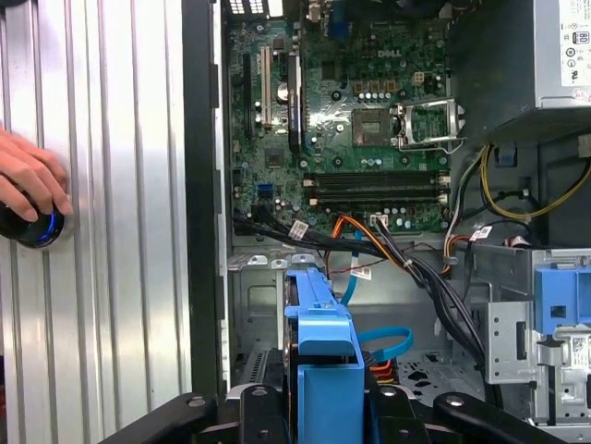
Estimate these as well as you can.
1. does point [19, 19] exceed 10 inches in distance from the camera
yep
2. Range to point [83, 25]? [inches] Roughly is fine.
about 17 inches
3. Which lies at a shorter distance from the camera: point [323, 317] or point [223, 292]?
point [323, 317]
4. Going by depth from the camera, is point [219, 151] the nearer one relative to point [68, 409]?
yep
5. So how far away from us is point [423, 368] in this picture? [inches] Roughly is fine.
about 16 inches
